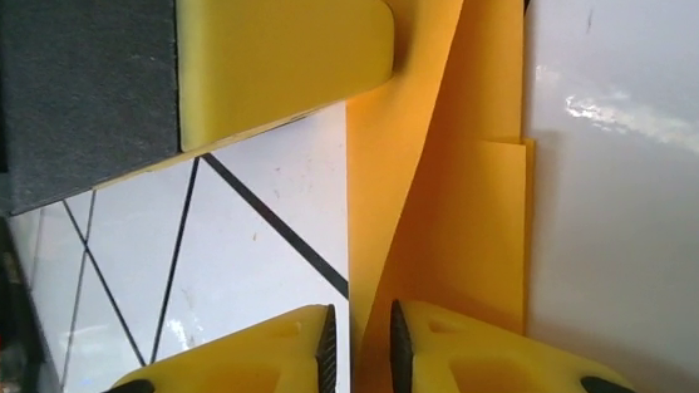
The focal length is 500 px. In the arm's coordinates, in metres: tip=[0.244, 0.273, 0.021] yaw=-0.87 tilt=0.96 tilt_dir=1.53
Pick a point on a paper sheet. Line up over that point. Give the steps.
Paper sheet: at (437, 153)
Going straight down, the gripper lands at: (392, 322)
Offset right in the image ≈ 0.011 m
Offset up in the image ≈ 0.032 m
Image right, in the arm's axes = (cos(yaw), sin(yaw)) = (cos(-0.87), sin(-0.87)) = (0.645, -0.764)
Image up, in the arm's axes = (-sin(yaw), cos(yaw)) = (0.764, 0.645)
Move = offset right * image right + offset up * image up = 0.011 * (0.645, -0.764) + 0.032 * (0.764, 0.645) = (0.032, 0.012) m
Target = tip + move = (0.244, 0.273) + (0.032, 0.012) = (0.276, 0.285) m
Length of the move = sqrt(0.032^2 + 0.012^2) = 0.034 m
Lined up before moving (within 0.02 m)? 0.034 >= 0.02, so no
